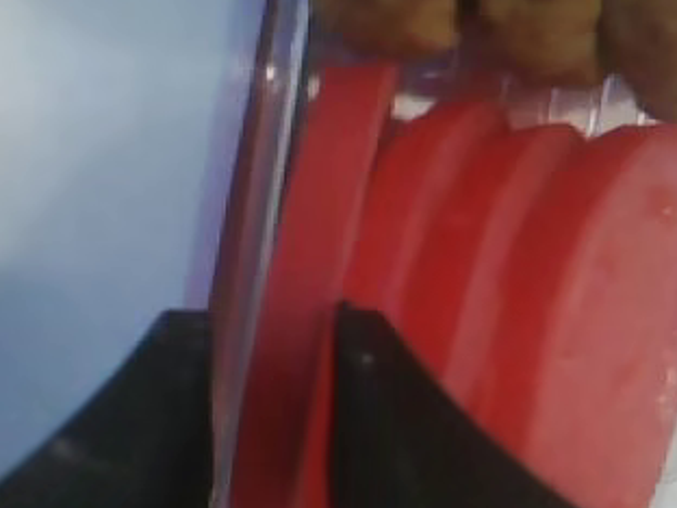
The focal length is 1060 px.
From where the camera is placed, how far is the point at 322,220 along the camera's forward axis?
12.8 cm

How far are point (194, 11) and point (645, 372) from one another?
101 millimetres

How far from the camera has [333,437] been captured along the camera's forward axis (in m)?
0.12

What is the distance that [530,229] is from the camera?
0.15m

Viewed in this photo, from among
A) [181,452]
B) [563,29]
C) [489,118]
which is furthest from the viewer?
[489,118]

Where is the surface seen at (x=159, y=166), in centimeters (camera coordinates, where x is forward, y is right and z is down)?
(17.3, -3.0, -1.5)

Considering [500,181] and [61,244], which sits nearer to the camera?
[500,181]

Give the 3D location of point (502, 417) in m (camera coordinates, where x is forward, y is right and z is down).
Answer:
(0.154, 0.023, 0.023)

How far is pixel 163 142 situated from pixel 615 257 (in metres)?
0.07

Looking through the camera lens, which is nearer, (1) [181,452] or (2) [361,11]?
(1) [181,452]

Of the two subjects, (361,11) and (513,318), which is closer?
(361,11)

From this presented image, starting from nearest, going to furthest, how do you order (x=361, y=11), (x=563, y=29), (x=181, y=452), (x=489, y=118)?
(x=181, y=452) → (x=361, y=11) → (x=563, y=29) → (x=489, y=118)

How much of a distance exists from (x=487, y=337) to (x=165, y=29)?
70 millimetres

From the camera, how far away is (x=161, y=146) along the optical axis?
173 millimetres

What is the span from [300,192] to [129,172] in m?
0.05

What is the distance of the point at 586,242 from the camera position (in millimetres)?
157

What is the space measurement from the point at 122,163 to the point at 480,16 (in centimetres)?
6.6

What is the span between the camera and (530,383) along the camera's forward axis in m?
0.15

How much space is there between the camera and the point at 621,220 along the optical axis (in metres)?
0.17

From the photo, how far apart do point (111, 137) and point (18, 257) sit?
2.4 centimetres

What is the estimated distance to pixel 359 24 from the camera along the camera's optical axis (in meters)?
0.12

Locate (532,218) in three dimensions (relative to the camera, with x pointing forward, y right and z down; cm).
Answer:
(15.4, 2.8, -0.5)

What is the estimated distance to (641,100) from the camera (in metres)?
0.16
